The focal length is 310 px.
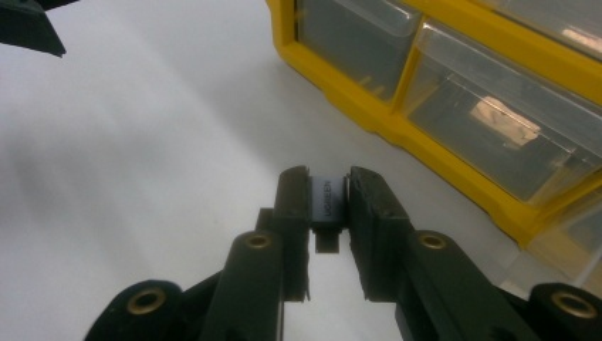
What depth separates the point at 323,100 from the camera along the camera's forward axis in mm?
282

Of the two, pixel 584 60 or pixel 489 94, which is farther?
pixel 489 94

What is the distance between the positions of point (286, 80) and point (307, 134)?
6.8 centimetres

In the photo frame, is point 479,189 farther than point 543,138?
Yes

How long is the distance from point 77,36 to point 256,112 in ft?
0.747

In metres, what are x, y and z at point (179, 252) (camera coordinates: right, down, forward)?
(-0.082, 0.056, 0.209)

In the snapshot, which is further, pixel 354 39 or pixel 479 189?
pixel 354 39

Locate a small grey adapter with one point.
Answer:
[327,203]

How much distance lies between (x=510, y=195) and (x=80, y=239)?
0.968 feet

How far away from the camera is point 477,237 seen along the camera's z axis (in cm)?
21.5

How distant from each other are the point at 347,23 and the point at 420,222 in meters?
0.157

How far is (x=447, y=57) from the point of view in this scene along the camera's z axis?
0.170m

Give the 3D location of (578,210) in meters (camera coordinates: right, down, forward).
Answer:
(0.154, 0.022, 0.169)

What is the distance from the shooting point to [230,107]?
278 mm

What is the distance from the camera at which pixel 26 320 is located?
187 millimetres

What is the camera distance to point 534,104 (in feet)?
0.493

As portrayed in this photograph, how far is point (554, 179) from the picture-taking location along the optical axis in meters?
0.178

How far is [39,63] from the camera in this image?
30.5 cm
